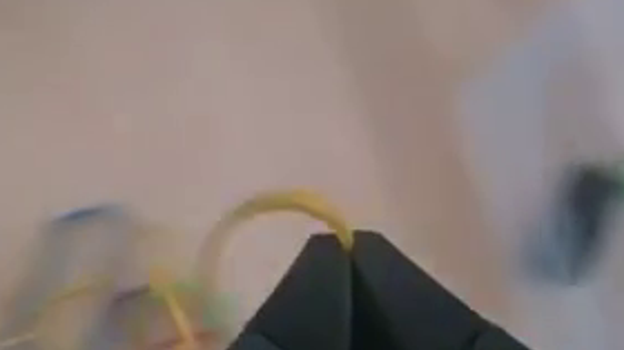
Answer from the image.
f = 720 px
The distance between the lens and point [464, 65] is 370 mm.
The camera sees point [235, 61] at a depth of 325 mm.
Point [556, 30] is at a depth of 395 mm.
The camera sees point [41, 333] at a depth of 274 mm.
